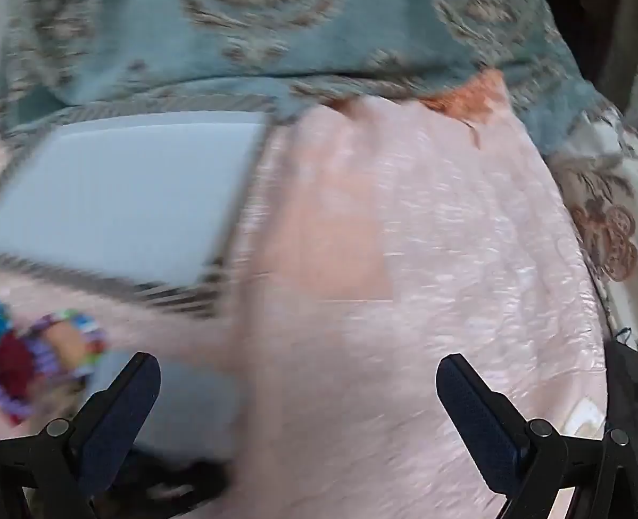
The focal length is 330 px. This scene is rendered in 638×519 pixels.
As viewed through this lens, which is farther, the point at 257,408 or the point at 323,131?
the point at 323,131

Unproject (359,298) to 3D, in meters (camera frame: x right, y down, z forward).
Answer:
(0.026, 0.024, 0.204)

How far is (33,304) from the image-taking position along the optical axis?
0.601 feet

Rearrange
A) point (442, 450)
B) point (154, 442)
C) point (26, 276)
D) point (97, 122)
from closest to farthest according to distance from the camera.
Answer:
point (154, 442) < point (442, 450) < point (26, 276) < point (97, 122)

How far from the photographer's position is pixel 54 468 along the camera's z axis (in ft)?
0.13

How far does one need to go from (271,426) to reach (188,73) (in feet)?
1.31

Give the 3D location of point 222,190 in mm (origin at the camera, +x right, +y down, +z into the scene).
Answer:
(-79, -57, 259)

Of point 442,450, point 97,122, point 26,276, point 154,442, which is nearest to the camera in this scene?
point 154,442

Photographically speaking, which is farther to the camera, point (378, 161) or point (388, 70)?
point (388, 70)

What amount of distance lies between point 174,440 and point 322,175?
0.711ft

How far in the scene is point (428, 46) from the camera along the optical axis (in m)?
0.34

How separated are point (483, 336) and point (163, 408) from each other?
19.0 centimetres

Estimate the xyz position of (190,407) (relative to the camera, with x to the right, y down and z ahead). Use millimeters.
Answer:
(-56, 66, 127)

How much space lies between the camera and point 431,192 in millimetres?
273

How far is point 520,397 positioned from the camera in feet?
0.54

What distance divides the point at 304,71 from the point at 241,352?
0.34 metres

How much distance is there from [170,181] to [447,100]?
32.8cm

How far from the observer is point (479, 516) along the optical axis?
0.392ft

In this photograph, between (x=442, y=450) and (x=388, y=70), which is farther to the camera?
(x=388, y=70)

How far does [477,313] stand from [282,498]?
0.16m

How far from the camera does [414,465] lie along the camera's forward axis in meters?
0.14

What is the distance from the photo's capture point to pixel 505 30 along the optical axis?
0.34m

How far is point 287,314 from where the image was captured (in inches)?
7.25
